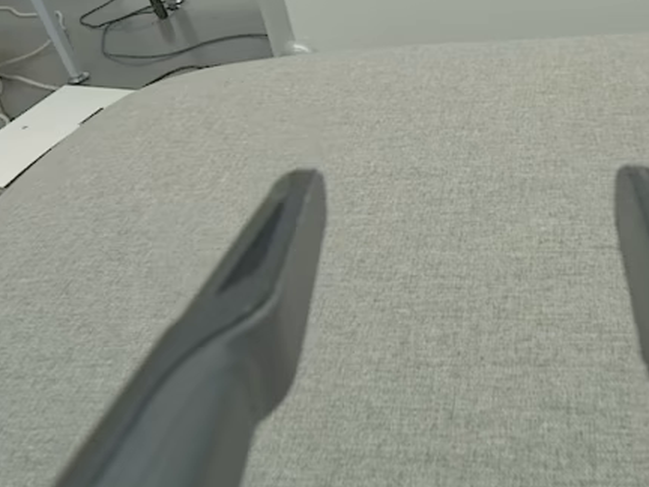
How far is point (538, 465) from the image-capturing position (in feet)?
0.695

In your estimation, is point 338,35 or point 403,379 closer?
point 403,379

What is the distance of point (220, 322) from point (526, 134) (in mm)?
275

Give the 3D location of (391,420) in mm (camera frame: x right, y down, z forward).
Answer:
(22, 54, 236)

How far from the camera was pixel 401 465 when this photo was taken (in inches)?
8.87

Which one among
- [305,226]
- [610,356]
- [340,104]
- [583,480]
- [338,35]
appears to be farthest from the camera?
[338,35]

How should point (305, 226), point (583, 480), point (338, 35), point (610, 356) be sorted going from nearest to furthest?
point (305, 226), point (583, 480), point (610, 356), point (338, 35)

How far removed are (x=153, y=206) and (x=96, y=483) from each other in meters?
0.307

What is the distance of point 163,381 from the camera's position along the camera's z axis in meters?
0.076

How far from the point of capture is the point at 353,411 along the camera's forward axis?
243 mm

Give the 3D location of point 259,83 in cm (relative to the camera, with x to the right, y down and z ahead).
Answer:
(-3.9, -10.0, 45.5)

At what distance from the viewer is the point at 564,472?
20.8 centimetres

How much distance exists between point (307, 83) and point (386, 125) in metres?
0.090

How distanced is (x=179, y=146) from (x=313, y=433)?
0.216 meters

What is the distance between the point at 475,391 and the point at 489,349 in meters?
0.016

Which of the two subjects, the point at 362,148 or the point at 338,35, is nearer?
the point at 362,148

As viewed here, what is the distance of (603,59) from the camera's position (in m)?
0.380

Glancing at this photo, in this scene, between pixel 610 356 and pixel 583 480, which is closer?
pixel 583 480

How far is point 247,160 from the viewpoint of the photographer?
14.81 inches

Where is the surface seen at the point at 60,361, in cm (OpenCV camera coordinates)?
(-9.8, 4.3, 30.2)

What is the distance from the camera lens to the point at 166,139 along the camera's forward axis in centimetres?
42.3

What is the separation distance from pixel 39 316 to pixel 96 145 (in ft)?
0.493

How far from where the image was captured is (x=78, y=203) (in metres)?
0.394
